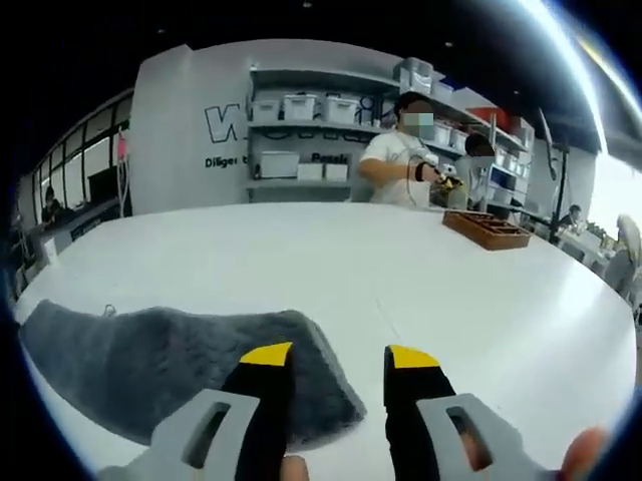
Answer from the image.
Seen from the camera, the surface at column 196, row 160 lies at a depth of 197 cm.
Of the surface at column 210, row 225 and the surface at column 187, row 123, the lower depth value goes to the surface at column 210, row 225.
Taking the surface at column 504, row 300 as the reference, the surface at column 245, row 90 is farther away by 147 cm.
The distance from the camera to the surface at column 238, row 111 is 187 cm.
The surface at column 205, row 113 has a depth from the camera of 176 cm.
